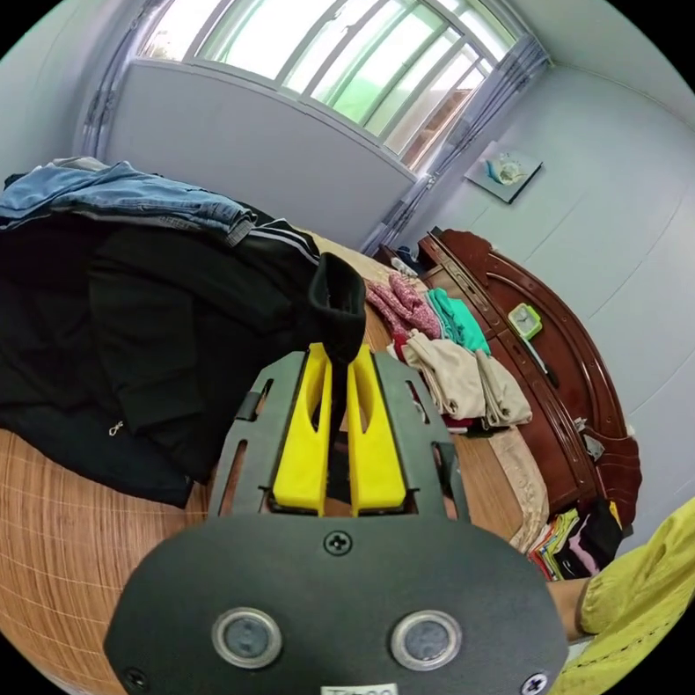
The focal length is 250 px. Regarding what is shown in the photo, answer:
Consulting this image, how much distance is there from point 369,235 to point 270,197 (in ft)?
3.195

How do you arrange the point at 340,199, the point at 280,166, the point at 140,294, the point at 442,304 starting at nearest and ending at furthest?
the point at 140,294 → the point at 442,304 → the point at 280,166 → the point at 340,199

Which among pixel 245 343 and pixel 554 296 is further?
pixel 554 296

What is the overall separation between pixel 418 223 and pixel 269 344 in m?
2.231

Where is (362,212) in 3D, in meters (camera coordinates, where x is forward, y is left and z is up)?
(2.030, -0.146, 1.200)

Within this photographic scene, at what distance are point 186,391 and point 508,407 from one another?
102.3cm

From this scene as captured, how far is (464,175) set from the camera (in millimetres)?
1874

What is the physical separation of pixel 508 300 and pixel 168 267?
1776 millimetres

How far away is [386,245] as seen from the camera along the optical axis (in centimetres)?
212.6

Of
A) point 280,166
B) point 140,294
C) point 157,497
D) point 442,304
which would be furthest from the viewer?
point 280,166

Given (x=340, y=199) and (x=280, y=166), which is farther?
(x=340, y=199)

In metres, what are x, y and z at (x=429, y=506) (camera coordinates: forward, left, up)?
(0.059, -0.023, -0.044)

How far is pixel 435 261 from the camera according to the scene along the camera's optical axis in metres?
1.813

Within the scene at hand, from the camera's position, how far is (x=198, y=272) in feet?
1.359

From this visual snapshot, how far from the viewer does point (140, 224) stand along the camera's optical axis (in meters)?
0.339

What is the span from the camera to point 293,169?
5.148 feet

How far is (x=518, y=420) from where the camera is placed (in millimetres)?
886

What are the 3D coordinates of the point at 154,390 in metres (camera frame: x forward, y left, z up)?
(0.332, 0.319, -0.070)

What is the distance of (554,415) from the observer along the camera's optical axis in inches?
39.43

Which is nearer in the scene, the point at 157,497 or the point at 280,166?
the point at 157,497

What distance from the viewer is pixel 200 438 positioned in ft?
1.196

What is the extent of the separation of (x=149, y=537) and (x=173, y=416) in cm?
20.8

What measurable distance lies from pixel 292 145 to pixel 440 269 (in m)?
1.438
